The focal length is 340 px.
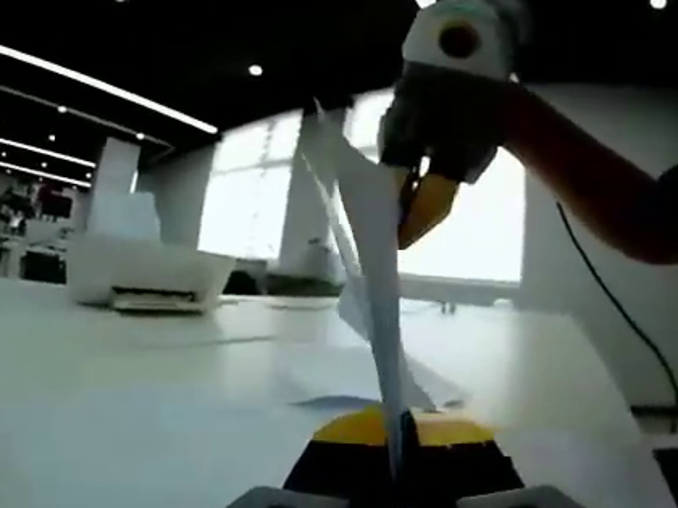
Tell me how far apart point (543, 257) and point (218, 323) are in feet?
7.233

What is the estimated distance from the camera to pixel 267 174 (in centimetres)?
393.7

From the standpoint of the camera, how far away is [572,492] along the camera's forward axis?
140 millimetres

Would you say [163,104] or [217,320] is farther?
[163,104]

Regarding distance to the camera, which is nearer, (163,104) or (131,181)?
(163,104)

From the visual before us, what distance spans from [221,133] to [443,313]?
14.825 feet

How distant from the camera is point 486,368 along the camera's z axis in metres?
0.490

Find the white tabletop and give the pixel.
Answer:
(92, 412)

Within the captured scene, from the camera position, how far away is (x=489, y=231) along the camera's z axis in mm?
2353

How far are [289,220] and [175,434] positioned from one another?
133.10 inches

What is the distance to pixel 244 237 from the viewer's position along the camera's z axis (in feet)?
13.049

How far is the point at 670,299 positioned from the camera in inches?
57.77

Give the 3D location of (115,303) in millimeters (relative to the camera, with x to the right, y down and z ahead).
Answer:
(-473, 102, 594)

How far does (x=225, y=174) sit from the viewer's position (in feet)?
14.646

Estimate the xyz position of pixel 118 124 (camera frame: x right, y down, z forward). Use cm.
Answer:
(-354.8, -195.1, 424.1)

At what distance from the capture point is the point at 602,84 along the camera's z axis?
1886 mm

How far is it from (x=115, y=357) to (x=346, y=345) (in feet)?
1.336

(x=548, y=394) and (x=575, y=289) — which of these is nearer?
(x=548, y=394)
